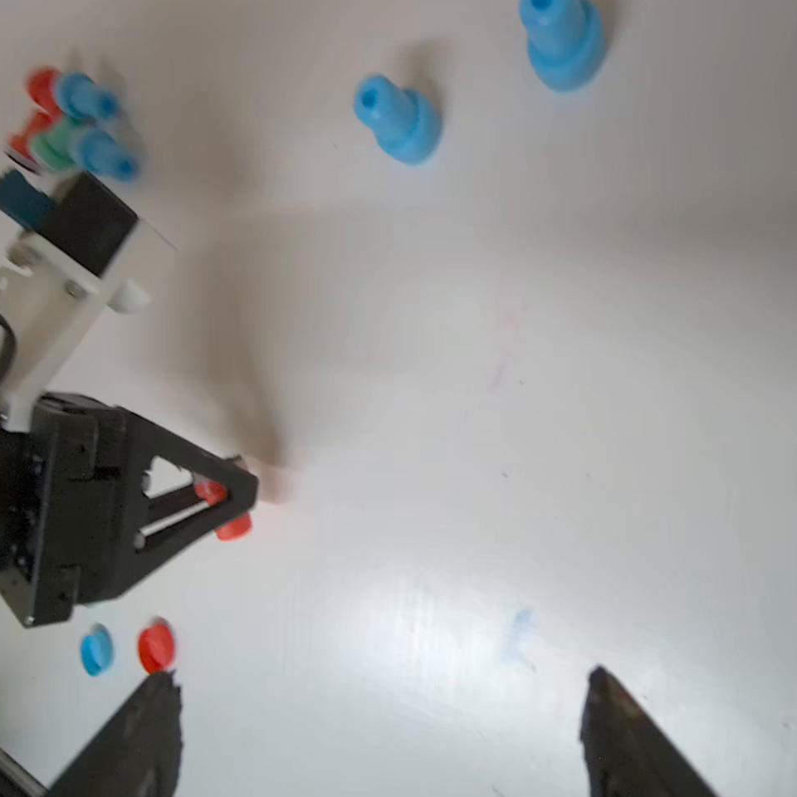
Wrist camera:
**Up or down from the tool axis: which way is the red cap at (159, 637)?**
down

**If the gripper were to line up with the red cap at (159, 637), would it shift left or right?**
left

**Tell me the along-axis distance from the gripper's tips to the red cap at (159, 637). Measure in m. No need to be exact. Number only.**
0.17

